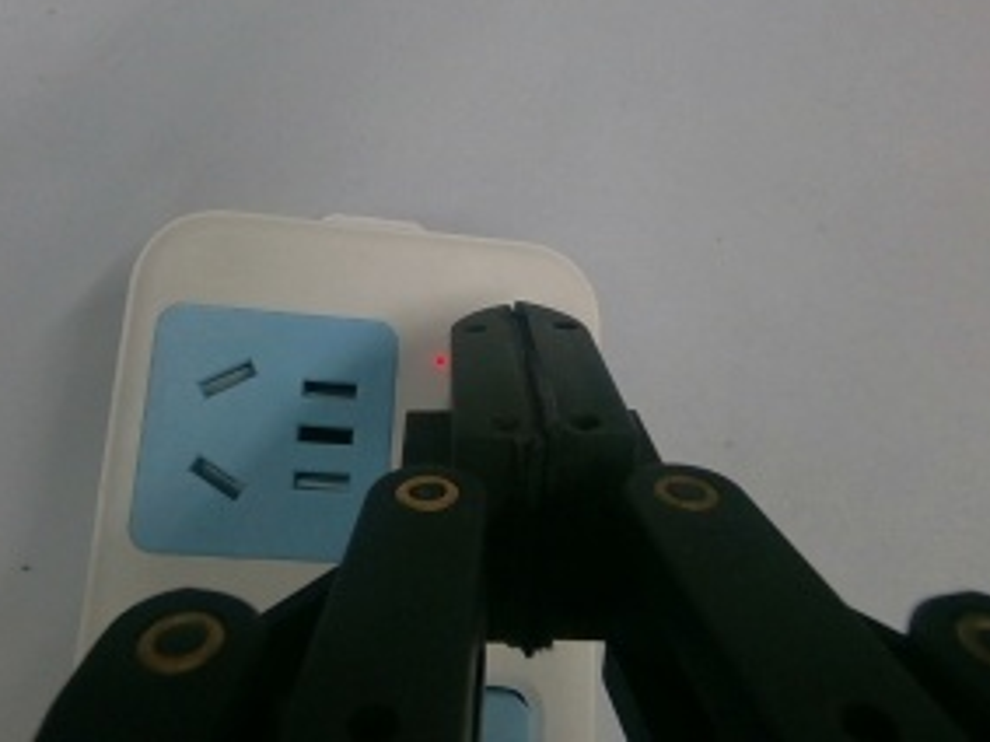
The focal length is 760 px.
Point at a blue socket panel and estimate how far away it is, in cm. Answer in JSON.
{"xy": [264, 432], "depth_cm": 10.7}
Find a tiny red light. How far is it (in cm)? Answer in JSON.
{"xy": [442, 358], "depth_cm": 11.5}
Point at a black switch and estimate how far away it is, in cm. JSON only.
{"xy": [425, 432], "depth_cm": 9.5}
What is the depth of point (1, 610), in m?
0.123
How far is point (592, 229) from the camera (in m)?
0.152
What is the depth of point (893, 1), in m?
0.172
